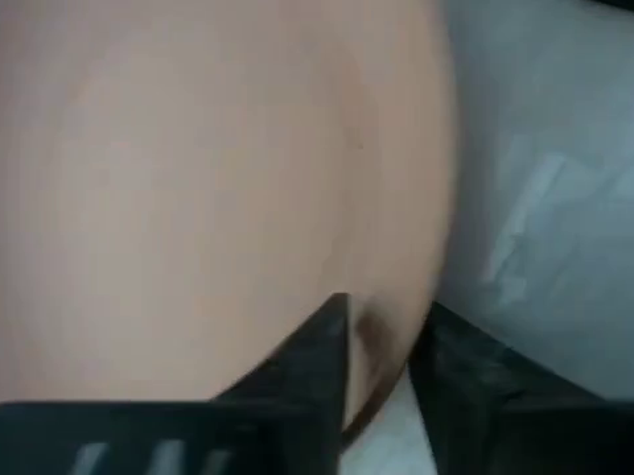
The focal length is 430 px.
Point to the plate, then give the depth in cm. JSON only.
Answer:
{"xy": [185, 198], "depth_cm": 15.4}

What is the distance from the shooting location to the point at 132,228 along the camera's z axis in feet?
0.544

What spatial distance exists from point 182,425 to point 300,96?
4.47 inches

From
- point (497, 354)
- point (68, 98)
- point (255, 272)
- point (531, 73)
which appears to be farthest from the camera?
point (68, 98)

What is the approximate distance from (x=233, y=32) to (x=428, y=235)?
0.315 ft

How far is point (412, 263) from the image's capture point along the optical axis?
0.105 meters

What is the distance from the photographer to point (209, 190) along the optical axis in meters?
0.148

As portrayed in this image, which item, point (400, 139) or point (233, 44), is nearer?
point (400, 139)

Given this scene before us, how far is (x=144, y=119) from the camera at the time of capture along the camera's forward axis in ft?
0.537

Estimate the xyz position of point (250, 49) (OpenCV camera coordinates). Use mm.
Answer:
(-21, -61, 141)

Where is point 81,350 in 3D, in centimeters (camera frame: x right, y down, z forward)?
(-9.2, 4.5, 17.3)

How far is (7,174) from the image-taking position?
193mm

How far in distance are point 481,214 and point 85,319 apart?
0.513ft

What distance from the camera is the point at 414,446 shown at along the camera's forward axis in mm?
107

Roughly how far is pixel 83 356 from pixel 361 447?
11.9 cm

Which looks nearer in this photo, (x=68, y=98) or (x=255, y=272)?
(x=255, y=272)

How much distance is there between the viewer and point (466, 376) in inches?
2.73

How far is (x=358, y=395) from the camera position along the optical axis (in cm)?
10.3
